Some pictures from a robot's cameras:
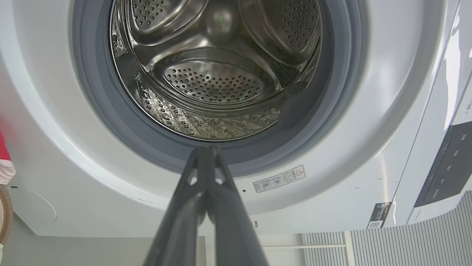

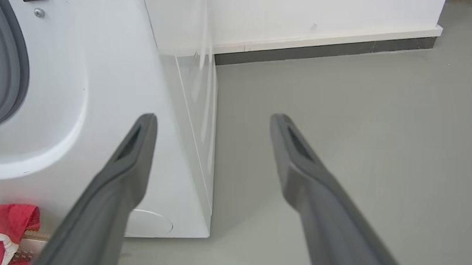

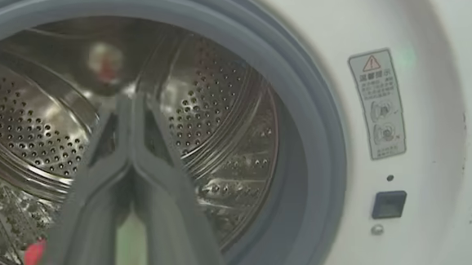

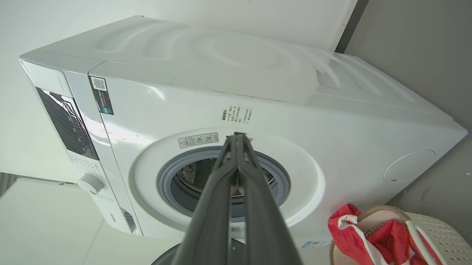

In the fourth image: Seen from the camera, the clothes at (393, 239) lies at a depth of 409 millimeters.
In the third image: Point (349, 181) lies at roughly 316 millimeters from the camera.
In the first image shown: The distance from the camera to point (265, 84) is 712 millimeters.
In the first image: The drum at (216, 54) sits 659 millimeters from the camera.
